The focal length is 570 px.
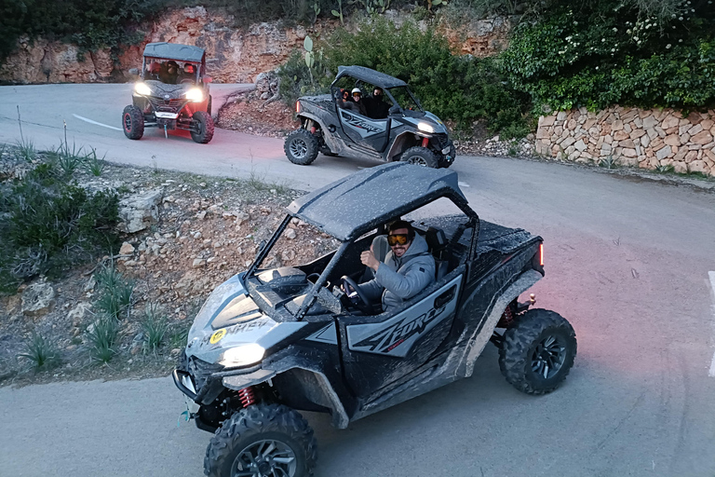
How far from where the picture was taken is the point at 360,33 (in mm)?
15594

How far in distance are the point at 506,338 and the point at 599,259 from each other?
3.42 meters

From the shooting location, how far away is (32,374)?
5648mm

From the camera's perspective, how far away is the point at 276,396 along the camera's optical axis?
4.01 m

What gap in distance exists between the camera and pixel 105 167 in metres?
9.59

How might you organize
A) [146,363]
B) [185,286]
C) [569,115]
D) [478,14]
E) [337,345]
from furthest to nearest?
1. [478,14]
2. [569,115]
3. [185,286]
4. [146,363]
5. [337,345]

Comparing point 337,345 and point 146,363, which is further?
point 146,363

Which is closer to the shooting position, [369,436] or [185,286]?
[369,436]

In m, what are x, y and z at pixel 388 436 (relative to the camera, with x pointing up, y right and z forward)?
(-1.52, 0.24, 4.35)

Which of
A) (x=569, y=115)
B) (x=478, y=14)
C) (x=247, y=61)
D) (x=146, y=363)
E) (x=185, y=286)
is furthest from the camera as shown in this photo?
(x=247, y=61)

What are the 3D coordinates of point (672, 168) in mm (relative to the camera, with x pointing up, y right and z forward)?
(1497, 6713, 12078)

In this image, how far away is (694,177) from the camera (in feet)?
38.5

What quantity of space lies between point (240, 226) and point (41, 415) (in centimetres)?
351

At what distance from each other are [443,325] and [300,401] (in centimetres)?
124

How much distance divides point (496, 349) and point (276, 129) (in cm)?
1082

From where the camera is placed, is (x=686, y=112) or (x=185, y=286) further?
(x=686, y=112)

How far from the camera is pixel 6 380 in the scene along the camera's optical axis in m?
5.56

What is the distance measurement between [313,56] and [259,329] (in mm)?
13909

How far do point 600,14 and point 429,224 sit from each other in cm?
1021

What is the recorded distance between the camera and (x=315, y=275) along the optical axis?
15.9 ft

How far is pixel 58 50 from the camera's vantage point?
22.8 meters

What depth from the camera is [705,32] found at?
1185 cm

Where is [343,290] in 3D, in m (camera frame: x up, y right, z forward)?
(-0.41, -0.11, 4.49)
